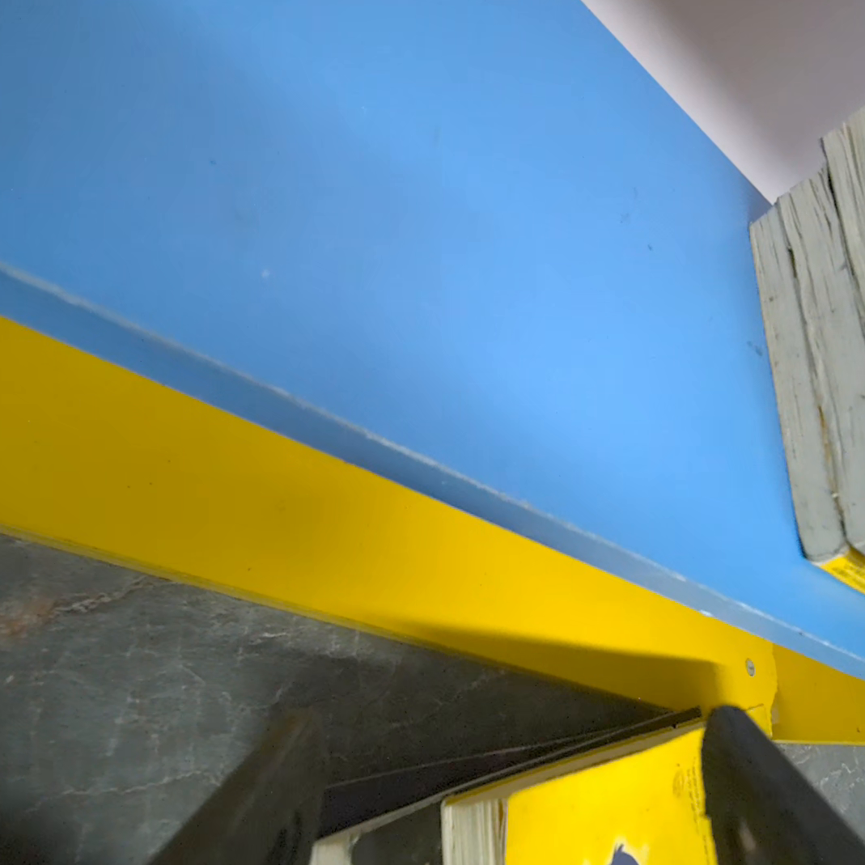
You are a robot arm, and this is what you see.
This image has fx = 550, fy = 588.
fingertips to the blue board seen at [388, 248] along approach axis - 5.4cm
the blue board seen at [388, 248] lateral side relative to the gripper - left
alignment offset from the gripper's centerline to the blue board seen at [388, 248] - 2.1cm to the left and 6.9cm up
